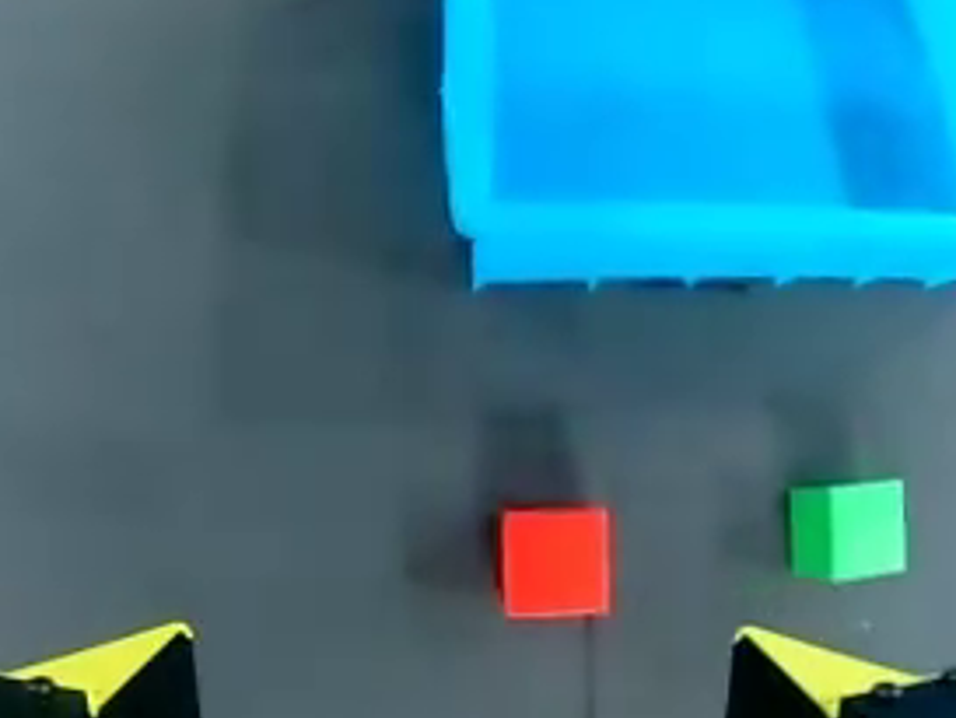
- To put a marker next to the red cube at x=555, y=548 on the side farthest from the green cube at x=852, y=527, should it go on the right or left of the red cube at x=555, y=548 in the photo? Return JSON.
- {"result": "left"}
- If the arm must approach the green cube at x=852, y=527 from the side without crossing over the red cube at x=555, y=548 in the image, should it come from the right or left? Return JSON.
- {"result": "right"}
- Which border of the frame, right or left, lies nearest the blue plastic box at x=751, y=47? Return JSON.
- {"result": "right"}
